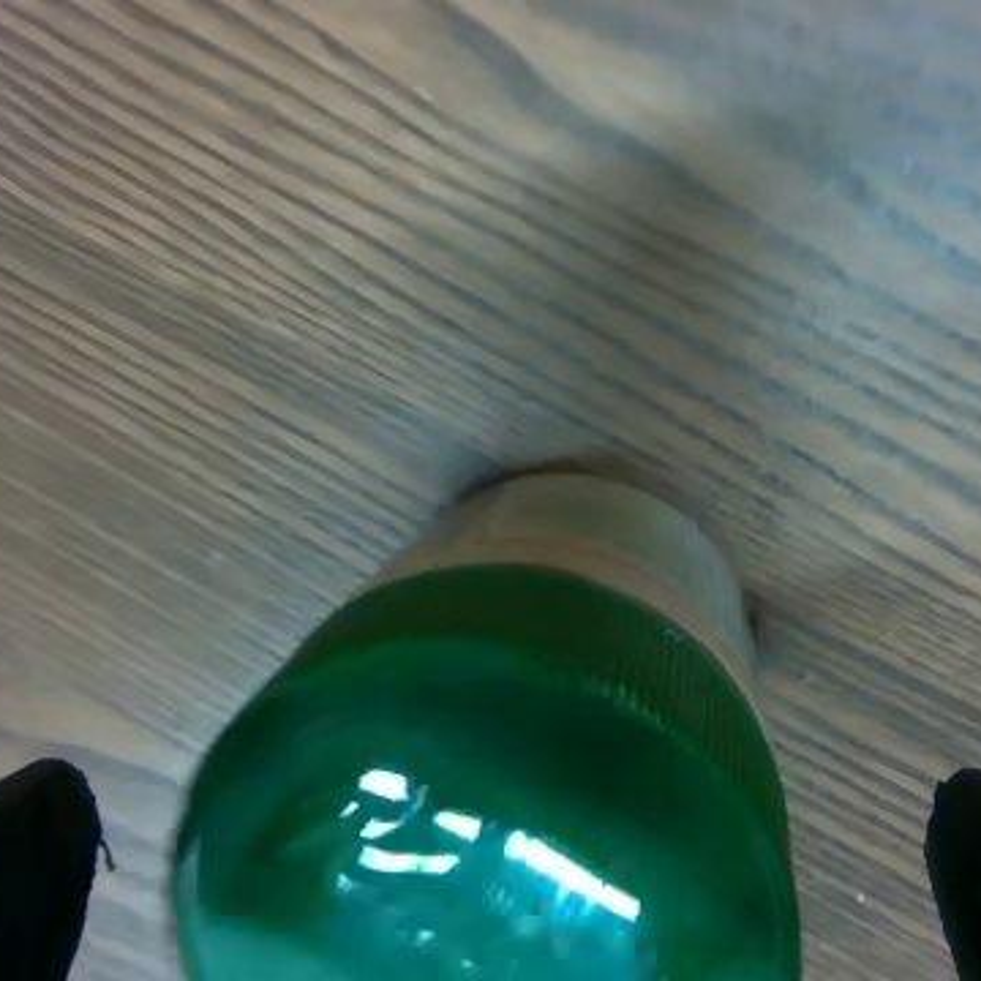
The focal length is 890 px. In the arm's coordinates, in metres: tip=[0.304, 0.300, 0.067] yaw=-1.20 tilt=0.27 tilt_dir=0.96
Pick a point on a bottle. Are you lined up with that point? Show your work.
Bottle: at (486, 802)
Where the gripper would land: (516, 810)
Gap right in the picture ≈ -0.001 m
Gap up in the picture ≈ 0.009 m
Picture right, in the arm's axes = (cos(yaw), sin(yaw)) = (cos(-1.20), sin(-1.20)) = (0.362, -0.932)
Picture up, in the arm's axes = (-sin(yaw), cos(yaw)) = (0.932, 0.362)
Move = gap right × picture right + gap up × picture up = -0.001 × (0.362, -0.932) + 0.009 × (0.932, 0.362) = (0.008, 0.004) m
Target = tip + move = (0.304, 0.300) + (0.008, 0.004) = (0.312, 0.304) m
Length of the move = √(0.008² + 0.004²) = 0.009 m
Lined up (within 0.02 m)? 0.009 < 0.02, so yes
